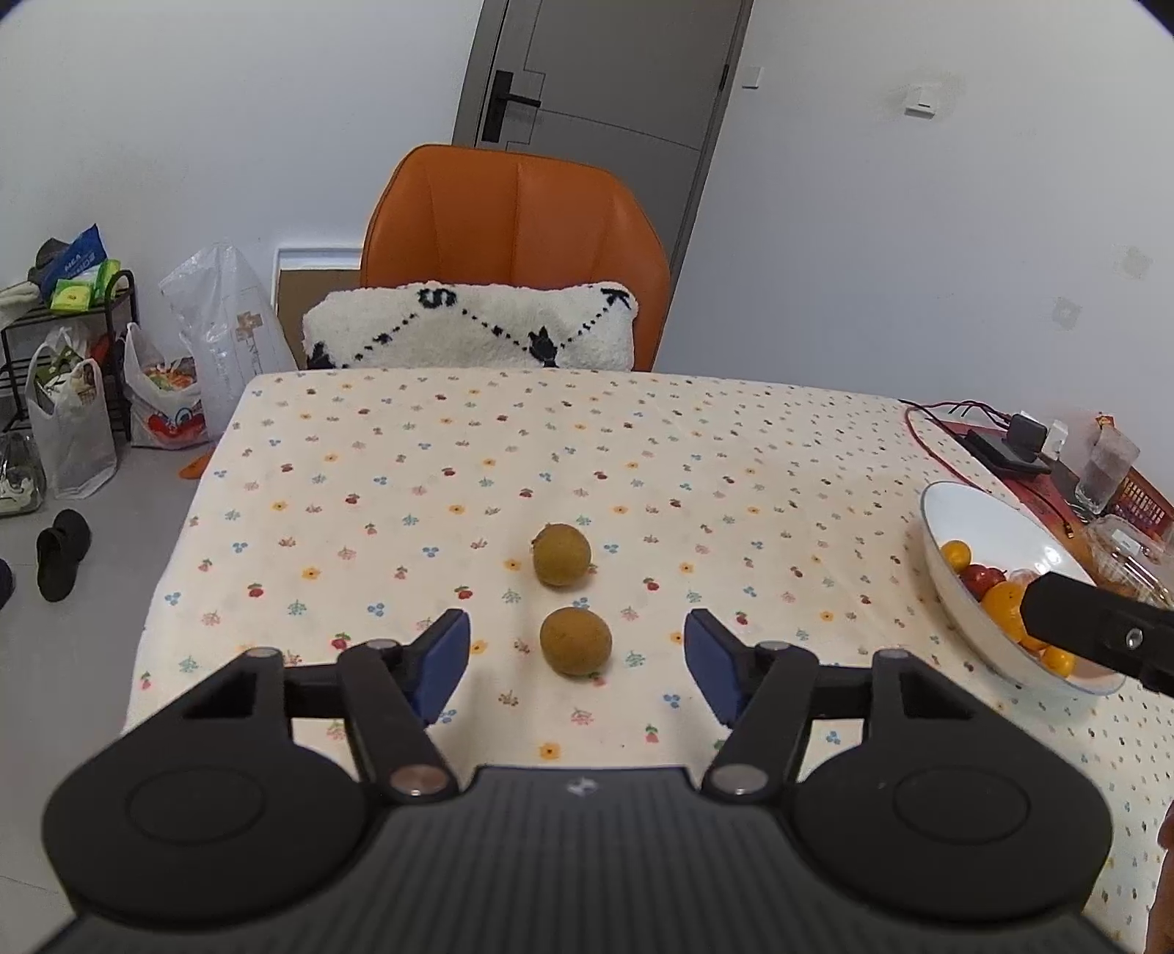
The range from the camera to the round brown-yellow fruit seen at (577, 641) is 19.4 cm.
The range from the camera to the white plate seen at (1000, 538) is 34.1 cm.
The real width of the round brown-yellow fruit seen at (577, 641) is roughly 2.7 cm.
